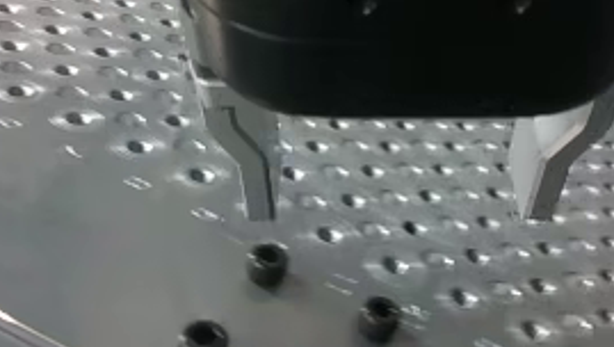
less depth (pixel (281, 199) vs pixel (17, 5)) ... pixel (281, 199)
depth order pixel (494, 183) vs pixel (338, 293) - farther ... pixel (494, 183)
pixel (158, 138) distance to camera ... 20.6 cm
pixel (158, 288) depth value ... 15.7 cm
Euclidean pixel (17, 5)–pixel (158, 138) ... 8.9 cm
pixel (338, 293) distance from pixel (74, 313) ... 6.1 cm
